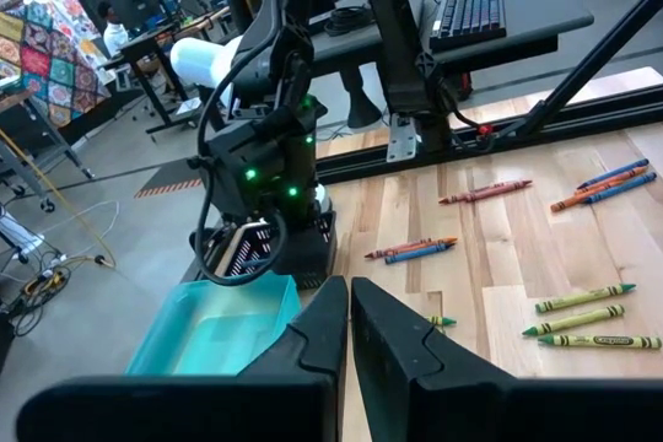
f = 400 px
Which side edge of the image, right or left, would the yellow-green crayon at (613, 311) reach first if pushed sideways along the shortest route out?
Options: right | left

right

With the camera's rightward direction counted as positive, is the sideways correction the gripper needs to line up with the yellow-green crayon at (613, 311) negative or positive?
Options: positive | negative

positive

